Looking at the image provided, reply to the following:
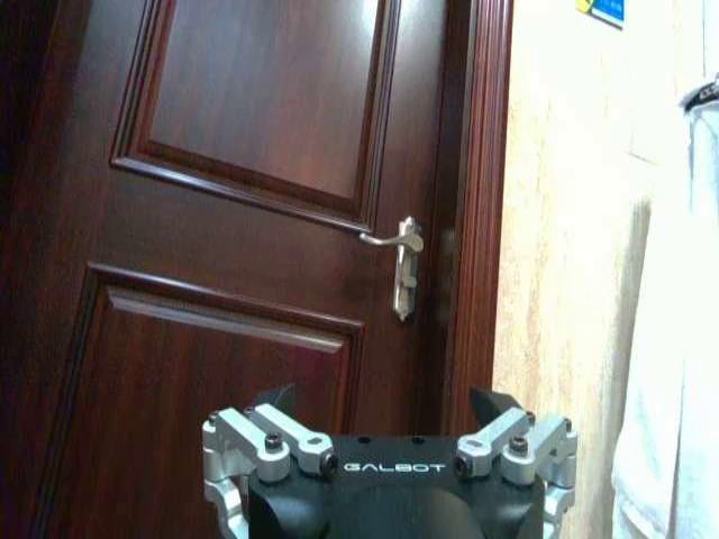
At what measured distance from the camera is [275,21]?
0.668 meters

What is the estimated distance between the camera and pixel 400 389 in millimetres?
650

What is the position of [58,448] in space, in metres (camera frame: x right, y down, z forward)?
(-0.441, 0.189, 0.518)

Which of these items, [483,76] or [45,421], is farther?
[483,76]

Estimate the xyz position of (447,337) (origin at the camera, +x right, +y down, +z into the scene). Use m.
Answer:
(0.132, 0.077, 0.584)

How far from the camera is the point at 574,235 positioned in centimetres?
65.8

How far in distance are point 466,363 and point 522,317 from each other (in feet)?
0.424

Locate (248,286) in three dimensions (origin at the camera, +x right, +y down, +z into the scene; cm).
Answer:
(-19.4, 1.7, 60.6)

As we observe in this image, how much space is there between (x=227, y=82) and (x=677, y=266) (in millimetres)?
886

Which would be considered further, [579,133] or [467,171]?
[579,133]

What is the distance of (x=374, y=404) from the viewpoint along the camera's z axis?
0.637 meters

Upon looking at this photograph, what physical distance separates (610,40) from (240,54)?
73.0 centimetres

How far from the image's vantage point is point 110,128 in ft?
1.898

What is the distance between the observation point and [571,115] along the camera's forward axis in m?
0.690

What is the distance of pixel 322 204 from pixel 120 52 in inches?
14.93

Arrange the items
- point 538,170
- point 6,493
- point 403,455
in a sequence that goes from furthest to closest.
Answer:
point 538,170 → point 6,493 → point 403,455

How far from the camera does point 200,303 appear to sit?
58.6 cm

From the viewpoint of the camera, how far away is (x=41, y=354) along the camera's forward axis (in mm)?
523

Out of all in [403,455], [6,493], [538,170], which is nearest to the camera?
[403,455]

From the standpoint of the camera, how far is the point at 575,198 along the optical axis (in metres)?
0.668

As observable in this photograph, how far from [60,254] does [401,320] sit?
1.795 feet

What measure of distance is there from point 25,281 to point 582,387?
0.889 m
